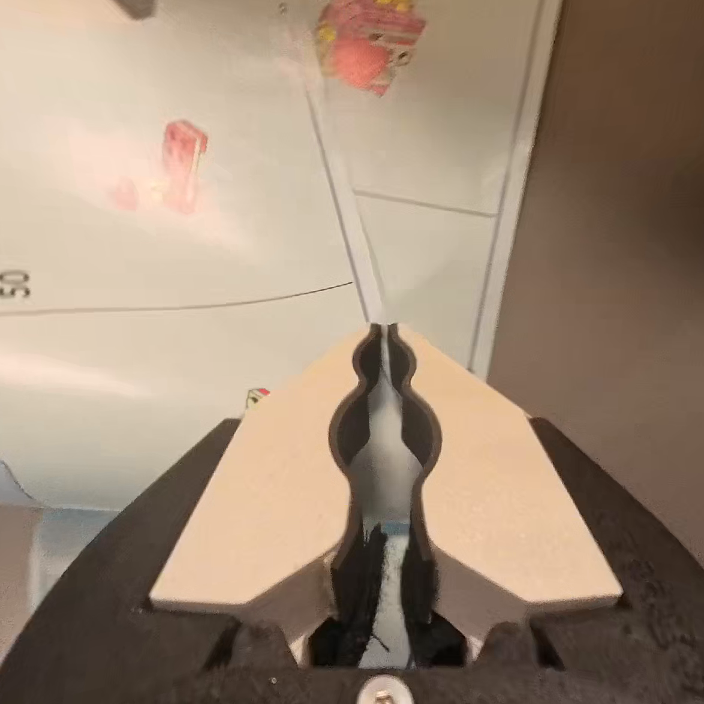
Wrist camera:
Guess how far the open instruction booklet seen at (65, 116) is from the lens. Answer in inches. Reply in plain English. The distance from the camera to the open instruction booklet seen at (65, 116) is 6.6 in.
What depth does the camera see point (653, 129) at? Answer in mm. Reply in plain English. The distance from the camera to point (653, 129) is 144 mm.
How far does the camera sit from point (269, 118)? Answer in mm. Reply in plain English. The depth of point (269, 118) is 160 mm.
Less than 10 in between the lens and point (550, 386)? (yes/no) yes
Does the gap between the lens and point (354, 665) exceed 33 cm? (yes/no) no
